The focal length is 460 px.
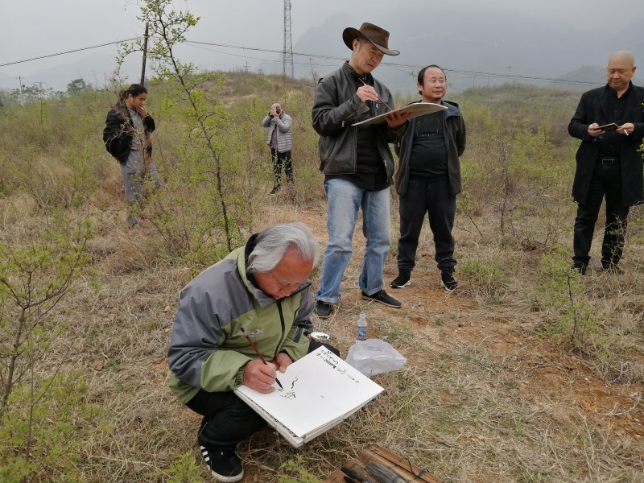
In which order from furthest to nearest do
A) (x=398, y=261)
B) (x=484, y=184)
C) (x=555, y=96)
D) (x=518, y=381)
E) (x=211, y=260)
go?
(x=555, y=96) > (x=484, y=184) > (x=398, y=261) > (x=211, y=260) > (x=518, y=381)

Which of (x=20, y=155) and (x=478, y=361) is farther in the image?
(x=20, y=155)

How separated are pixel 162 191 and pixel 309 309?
2.29 m

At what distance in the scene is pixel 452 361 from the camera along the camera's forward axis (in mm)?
2787

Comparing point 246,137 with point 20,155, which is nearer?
point 246,137

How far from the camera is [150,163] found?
190 inches

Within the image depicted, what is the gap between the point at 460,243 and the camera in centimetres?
503

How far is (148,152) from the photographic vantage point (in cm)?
479

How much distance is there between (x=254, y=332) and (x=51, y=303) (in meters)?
2.10

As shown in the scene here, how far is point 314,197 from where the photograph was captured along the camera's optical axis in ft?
23.0

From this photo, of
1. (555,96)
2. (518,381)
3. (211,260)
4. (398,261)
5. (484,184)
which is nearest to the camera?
(518,381)

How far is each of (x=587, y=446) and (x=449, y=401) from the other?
63cm

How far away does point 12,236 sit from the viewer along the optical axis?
467 cm

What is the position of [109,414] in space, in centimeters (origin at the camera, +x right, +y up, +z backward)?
(-101, -83, -221)

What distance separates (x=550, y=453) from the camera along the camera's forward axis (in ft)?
6.73

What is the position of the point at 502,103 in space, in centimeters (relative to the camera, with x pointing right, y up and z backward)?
(853, 652, -2186)

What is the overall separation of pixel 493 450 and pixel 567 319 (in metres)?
1.15

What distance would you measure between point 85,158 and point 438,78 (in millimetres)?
2544

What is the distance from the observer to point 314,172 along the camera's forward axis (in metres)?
7.20

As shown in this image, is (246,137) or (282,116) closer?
(246,137)

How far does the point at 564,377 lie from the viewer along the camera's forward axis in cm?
264

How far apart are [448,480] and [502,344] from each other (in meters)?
1.33

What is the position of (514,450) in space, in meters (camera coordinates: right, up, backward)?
(0.86, -0.93, -2.06)
